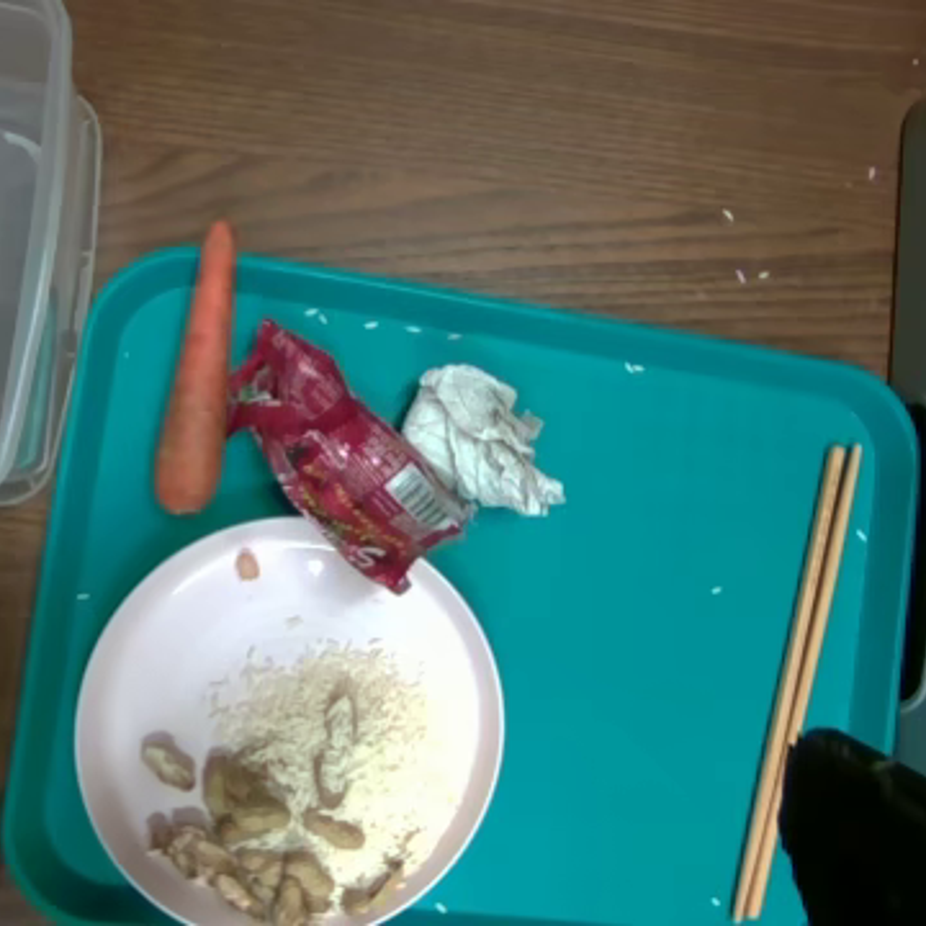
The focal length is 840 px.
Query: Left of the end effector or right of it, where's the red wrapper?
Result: left
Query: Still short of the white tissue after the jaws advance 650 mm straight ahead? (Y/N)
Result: N
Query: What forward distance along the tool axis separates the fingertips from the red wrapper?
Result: 259 mm
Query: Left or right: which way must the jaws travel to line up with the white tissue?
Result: right
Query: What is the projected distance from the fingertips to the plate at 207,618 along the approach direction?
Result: 236 mm
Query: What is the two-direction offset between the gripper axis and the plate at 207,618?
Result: left 81 mm and down 155 mm
